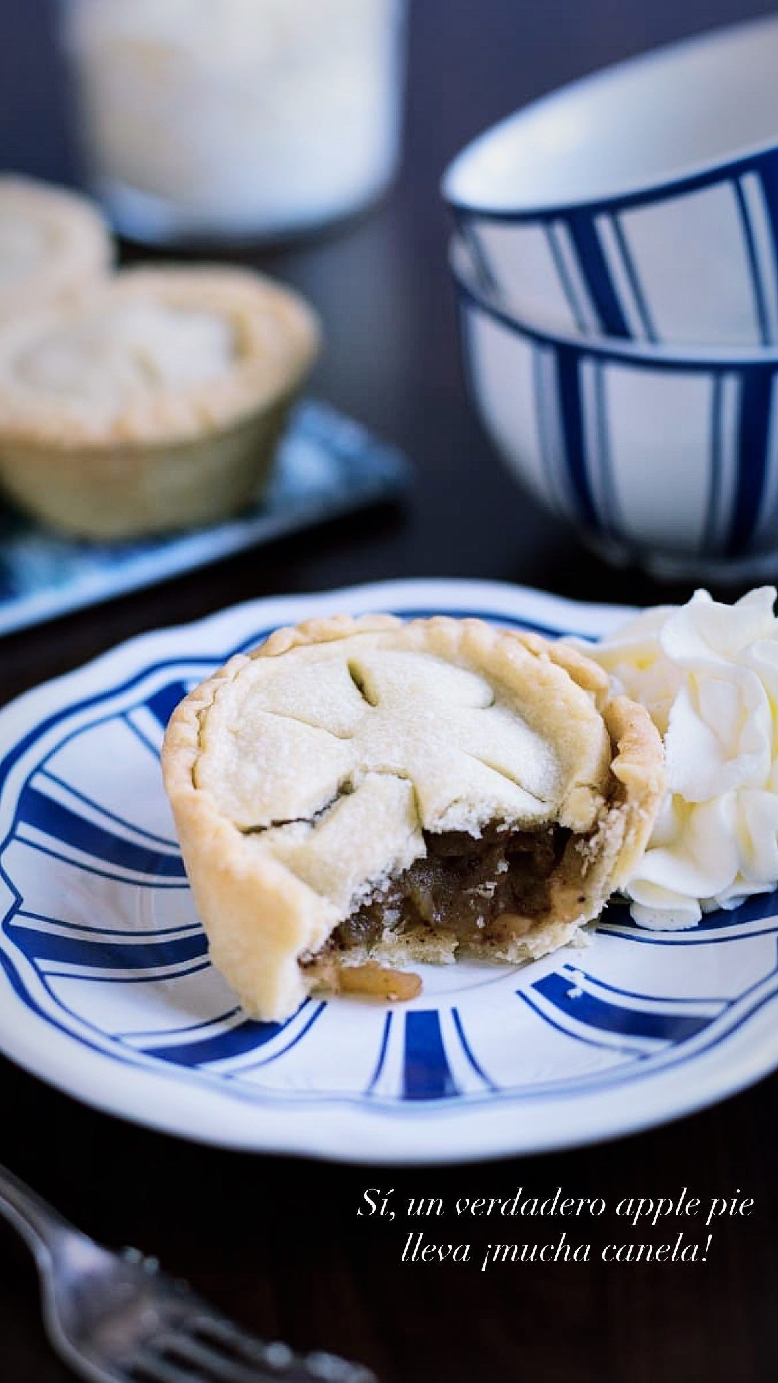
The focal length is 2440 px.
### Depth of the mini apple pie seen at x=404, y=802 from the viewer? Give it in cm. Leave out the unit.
41.0

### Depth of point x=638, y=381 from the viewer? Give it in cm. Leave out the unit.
50.6

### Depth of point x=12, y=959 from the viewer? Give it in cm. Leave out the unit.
39.4

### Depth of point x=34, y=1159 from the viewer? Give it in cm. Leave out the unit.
38.7

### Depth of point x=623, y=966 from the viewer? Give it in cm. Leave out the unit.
40.6

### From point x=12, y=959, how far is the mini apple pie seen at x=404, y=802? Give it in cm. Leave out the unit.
7.0

